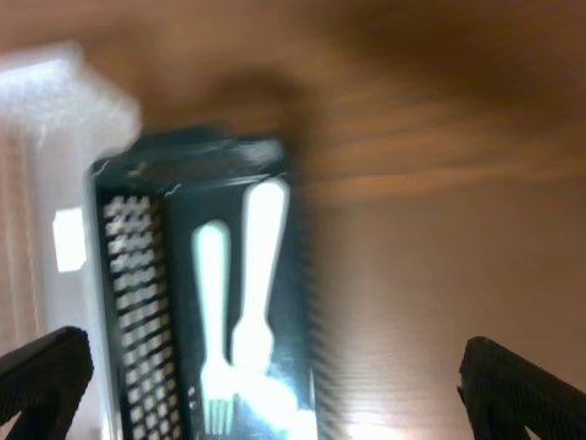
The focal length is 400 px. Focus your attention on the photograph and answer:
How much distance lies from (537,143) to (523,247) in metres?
0.073

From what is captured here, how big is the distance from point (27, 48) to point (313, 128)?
0.262 m

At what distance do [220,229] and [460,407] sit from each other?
0.221 meters

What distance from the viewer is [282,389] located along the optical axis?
304 millimetres

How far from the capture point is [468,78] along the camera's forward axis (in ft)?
0.947

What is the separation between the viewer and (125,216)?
26.3 centimetres

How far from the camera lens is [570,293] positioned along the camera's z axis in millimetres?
283

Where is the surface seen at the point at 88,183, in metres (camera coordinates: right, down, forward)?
(-0.124, -0.022, 0.234)

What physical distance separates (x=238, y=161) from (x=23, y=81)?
141 millimetres

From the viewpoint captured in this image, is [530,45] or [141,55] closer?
[530,45]

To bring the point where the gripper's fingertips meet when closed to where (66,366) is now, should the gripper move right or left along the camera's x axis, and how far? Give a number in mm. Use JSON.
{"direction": "left", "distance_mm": 45}

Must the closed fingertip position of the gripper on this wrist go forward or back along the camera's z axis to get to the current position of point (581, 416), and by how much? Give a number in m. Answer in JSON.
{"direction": "back", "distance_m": 0.032}

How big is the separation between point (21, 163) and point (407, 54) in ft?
1.038

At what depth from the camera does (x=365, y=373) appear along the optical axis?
0.301m

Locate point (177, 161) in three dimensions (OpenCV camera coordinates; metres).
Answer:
(-0.073, -0.037, 0.247)

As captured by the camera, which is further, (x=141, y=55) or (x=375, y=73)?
(x=141, y=55)

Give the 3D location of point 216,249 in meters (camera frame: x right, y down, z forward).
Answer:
(-0.059, 0.023, 0.305)

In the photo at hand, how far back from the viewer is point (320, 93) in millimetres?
302

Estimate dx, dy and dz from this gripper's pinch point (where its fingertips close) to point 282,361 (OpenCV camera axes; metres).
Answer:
(-0.003, 0.074, 0.209)

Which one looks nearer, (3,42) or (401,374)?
(401,374)

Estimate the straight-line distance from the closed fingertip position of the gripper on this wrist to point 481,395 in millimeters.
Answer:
47

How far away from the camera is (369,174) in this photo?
0.979 feet

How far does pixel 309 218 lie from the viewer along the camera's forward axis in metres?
0.304

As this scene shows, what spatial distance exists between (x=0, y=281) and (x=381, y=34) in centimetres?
34.4

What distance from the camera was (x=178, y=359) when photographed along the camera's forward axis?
310 millimetres
